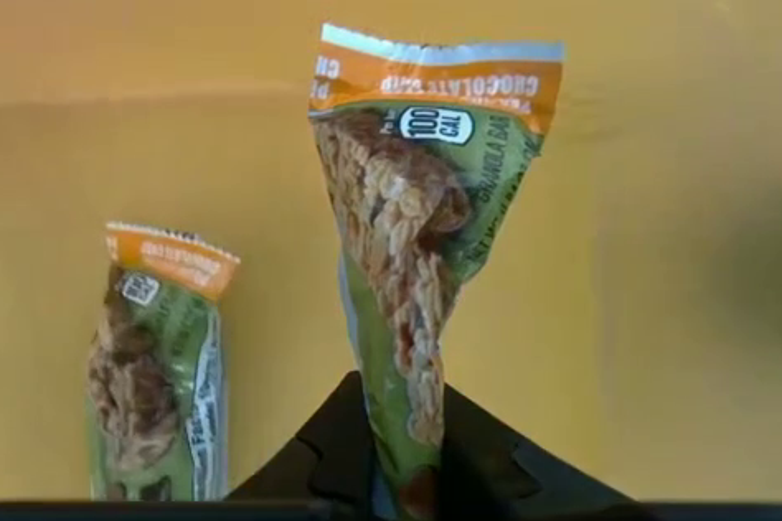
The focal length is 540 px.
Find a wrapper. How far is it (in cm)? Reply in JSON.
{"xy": [155, 356], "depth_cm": 13.6}
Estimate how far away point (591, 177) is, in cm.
18.3
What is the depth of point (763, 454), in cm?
21.5
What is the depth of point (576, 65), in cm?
17.7
